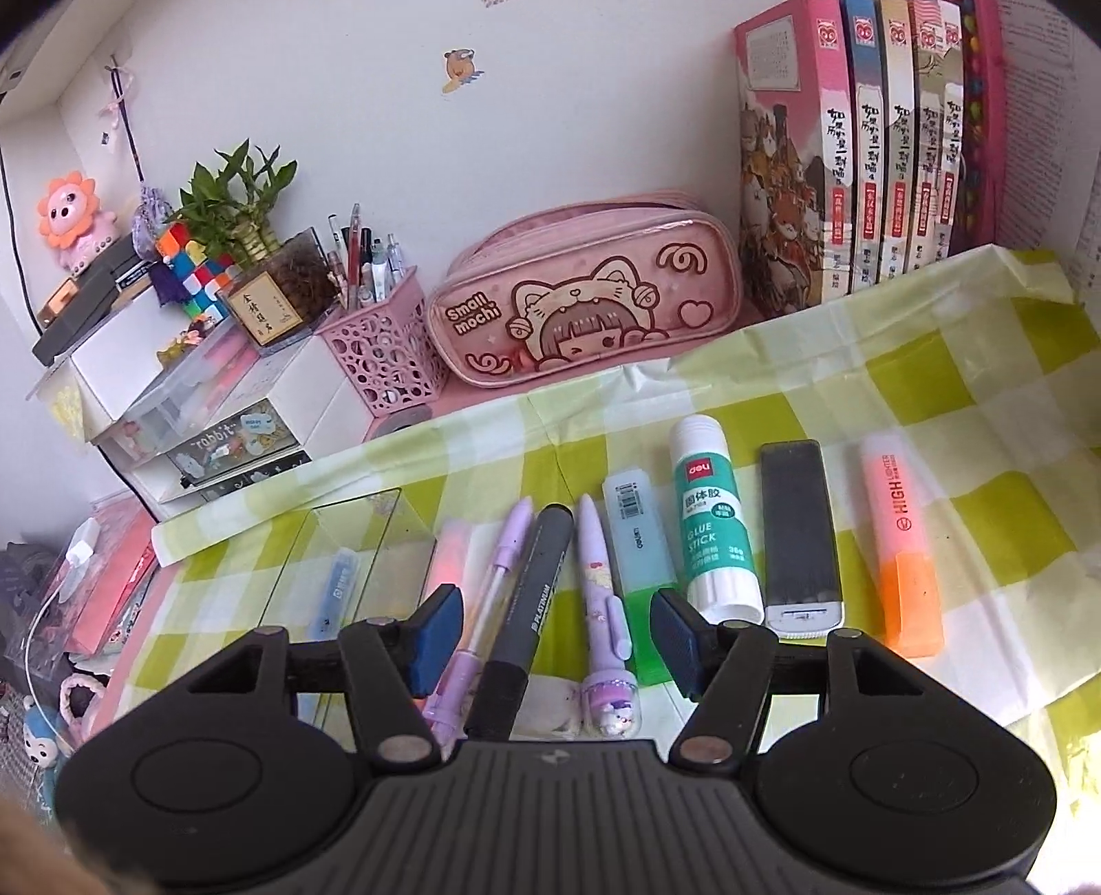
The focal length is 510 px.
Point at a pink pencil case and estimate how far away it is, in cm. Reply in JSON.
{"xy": [575, 284], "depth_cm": 32.8}
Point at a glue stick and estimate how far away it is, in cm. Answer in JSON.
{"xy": [724, 588], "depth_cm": 18.1}
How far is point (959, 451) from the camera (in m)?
0.205
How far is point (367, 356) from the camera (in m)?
0.400
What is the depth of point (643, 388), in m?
0.324
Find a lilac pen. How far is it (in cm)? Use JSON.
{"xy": [514, 533], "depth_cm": 26.5}
